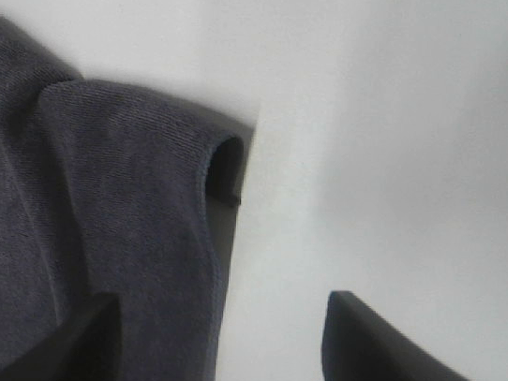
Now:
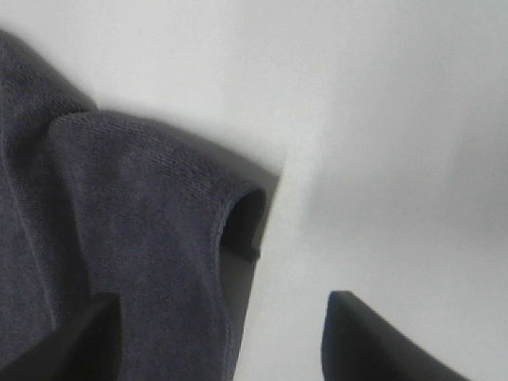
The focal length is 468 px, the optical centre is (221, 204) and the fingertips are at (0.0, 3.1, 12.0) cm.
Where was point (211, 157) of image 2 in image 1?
[192, 112]
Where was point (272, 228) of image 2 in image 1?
[251, 175]
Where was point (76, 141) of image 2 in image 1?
[65, 107]
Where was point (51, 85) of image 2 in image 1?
[39, 58]
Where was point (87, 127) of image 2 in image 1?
[76, 93]
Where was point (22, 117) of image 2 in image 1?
[13, 87]
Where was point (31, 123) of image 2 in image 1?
[22, 92]
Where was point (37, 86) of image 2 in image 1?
[27, 59]
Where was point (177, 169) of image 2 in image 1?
[163, 123]
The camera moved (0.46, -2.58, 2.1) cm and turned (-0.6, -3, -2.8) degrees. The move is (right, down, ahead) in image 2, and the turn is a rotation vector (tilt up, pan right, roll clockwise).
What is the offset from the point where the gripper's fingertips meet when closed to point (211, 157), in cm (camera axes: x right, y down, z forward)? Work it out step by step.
Match in image 1: (192, 112)
Lens distortion: small
Without the rotation = (192, 112) rotated by (0.6, 3, 2.8) degrees = (221, 106)
Disparity in y = 106 - 157 = -51 px
Pixels from centre = 106 - 204 = -98 px
Depth = (focal length * move down - pixels from centre * move ahead) / disparity = (468 * (-2.58) - (-98) * 2.1) / (-51) = (-1207.44 - (-205.8)) / (-51) = -1001.64 / (-51) = 19.6 cm
Right of the camera = (x - centre x) * depth / focal length = (211 - 221) * 19.6 / 468 = -0.4 cm
Down from the camera = (y - centre y) * depth / focal length = (157 - 204) * 19.6 / 468 = -2.0 cm
From the fingertips = (right, down, depth) - fingertips = (-0.4, -2.0, 19.6) - (0.0, 3.1, 12.0) = (-0.4, -5.1, 7.6) cm
If I closed now, would that point be between the fingertips? no
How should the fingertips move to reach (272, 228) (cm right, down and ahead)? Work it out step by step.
Match in image 1: (251, 175)
Lens distortion: small
Without the rotation = (251, 175) rotated by (0.6, 3, 2.8) degrees = (277, 172)
Disparity in y = 172 - 228 = -56 px
Pixels from centre = 172 - 204 = -32 px
Depth = (focal length * move down - pixels from centre * move ahead) / disparity = (468 * (-2.58) - (-32) * 2.1) / (-56) = (-1207.44 - (-67.2)) / (-56) = -1140.24 / (-56) = 20.4 cm
Right of the camera = (x - centre x) * depth / focal length = (272 - 221) * 20.4 / 468 = 2.2 cm
Down from the camera = (y - centre y) * depth / focal length = (228 - 204) * 20.4 / 468 = 1.0 cm
From the fingertips = (right, down, depth) - fingertips = (2.2, 1.0, 20.4) - (0.0, 3.1, 12.0) = (2.2, -2.1, 8.4) cm
If I closed now, would that point be between the fingertips? no
